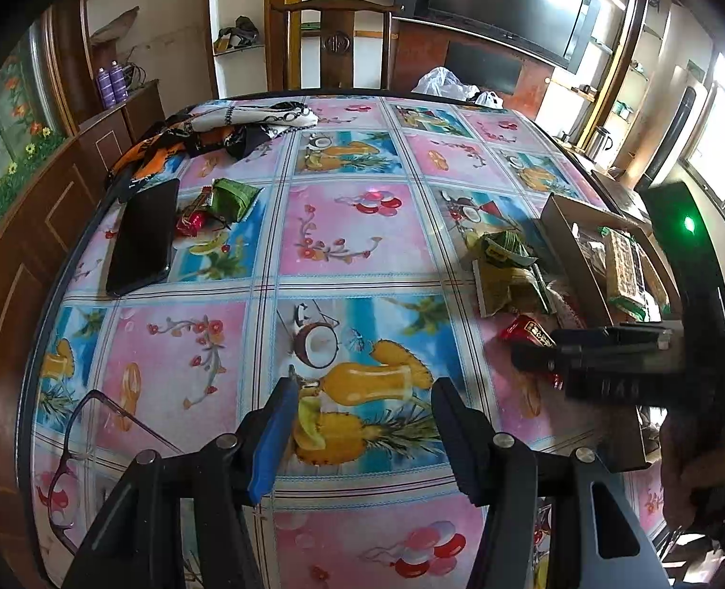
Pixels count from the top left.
(1) How far does the spot at pixel (218, 352) lie from the point of view of this shot?
Solution: about 18.4 cm
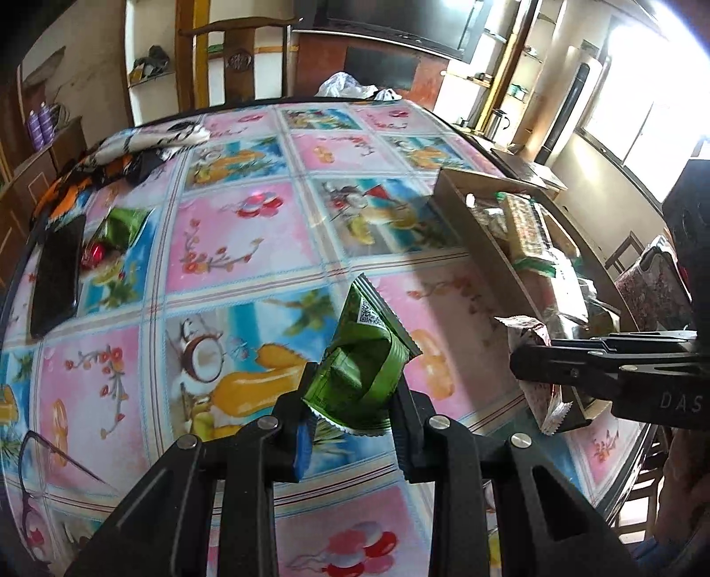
(2) How far does the spot at pixel (470, 220) lie from the point of view of this shot?
Solution: about 24.5 cm
